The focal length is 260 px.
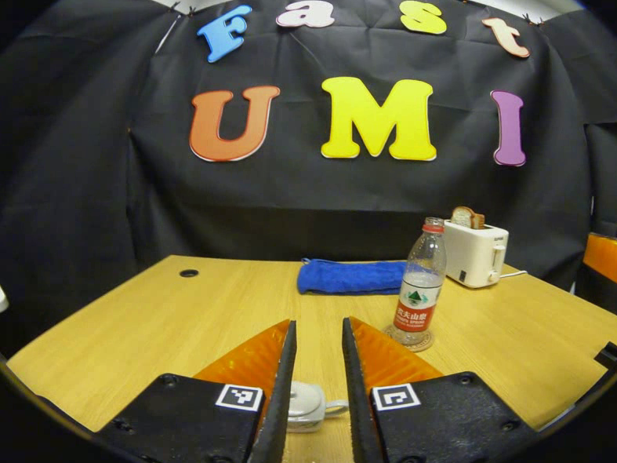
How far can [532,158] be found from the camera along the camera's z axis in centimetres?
54.8

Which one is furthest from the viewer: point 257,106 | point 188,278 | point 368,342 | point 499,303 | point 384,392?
point 257,106

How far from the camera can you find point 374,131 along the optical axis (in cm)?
66.0

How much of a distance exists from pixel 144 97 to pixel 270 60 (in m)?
0.524

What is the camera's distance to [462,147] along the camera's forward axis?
2.069ft

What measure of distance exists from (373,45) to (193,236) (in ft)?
3.206

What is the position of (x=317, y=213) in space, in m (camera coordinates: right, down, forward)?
(0.024, -0.059, 0.710)

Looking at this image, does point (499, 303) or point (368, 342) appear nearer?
point (368, 342)

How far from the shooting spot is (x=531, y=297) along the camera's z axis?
41.0cm

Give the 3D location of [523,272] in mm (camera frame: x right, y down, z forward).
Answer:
(664, 159, 560)

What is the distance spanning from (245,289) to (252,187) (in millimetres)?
340

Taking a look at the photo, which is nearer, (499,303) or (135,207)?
(499,303)

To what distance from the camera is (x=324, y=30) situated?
25.22 inches

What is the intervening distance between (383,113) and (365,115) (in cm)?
5.7

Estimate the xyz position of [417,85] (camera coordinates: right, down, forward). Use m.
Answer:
(0.342, -0.525, 0.617)

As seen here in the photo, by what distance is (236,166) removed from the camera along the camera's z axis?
2.342ft

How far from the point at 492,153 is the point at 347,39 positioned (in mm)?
676

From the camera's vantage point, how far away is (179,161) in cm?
72.4

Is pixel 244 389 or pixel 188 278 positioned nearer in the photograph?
pixel 244 389

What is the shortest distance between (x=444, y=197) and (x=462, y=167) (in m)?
0.124

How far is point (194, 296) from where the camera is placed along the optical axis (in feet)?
1.600

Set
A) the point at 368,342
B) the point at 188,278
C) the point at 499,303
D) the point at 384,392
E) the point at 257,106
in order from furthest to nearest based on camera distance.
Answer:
the point at 257,106, the point at 188,278, the point at 499,303, the point at 368,342, the point at 384,392

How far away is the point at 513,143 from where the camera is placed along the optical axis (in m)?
0.569
